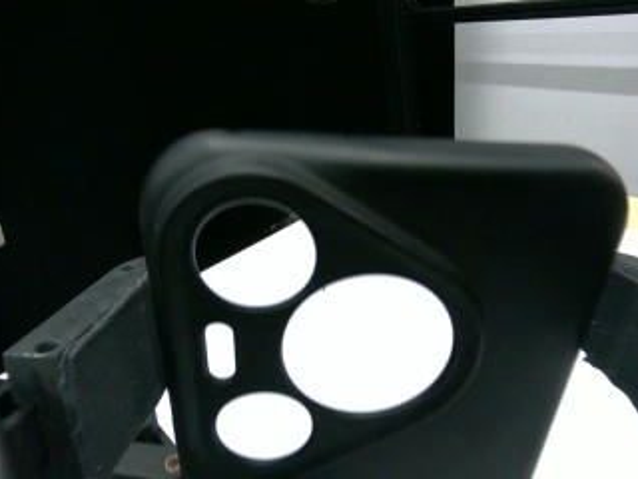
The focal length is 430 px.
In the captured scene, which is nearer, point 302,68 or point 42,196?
point 42,196

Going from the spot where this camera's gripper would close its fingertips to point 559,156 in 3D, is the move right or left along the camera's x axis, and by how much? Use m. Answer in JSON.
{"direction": "right", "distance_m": 0.021}

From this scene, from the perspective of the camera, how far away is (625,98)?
47.42 inches

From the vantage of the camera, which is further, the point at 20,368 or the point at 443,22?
the point at 443,22

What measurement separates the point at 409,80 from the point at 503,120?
39.4 cm

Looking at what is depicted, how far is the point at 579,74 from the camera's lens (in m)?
1.272

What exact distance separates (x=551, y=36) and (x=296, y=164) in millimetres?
1551

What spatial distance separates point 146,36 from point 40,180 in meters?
0.386

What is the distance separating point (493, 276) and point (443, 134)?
154.2 cm

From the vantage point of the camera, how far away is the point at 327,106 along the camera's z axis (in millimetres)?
1412

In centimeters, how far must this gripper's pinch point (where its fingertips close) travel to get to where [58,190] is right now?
102.0

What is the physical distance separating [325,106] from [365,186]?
1412mm

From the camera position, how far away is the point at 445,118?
1469 millimetres

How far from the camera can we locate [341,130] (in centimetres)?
147.9

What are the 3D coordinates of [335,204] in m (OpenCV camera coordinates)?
(0.003, -0.005, 0.063)

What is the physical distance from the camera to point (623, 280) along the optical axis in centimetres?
7.4

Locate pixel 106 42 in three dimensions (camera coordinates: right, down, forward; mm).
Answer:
(-443, -412, 927)

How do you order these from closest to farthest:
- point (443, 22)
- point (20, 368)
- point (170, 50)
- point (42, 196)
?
1. point (20, 368)
2. point (42, 196)
3. point (170, 50)
4. point (443, 22)

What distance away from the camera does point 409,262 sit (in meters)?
0.067

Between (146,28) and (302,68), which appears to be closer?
(146,28)

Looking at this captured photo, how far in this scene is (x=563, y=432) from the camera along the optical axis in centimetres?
23.1

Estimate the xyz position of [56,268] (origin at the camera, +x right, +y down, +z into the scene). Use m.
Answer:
(-0.585, 0.065, 0.999)

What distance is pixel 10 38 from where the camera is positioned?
815mm

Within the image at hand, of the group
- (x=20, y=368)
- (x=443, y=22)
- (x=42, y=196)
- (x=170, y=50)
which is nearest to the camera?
(x=20, y=368)

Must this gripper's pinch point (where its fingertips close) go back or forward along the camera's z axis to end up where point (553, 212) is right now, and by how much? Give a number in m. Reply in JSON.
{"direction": "back", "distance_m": 0.047}

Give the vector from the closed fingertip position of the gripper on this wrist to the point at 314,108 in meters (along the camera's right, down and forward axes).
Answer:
(-0.029, -0.425, 1.278)
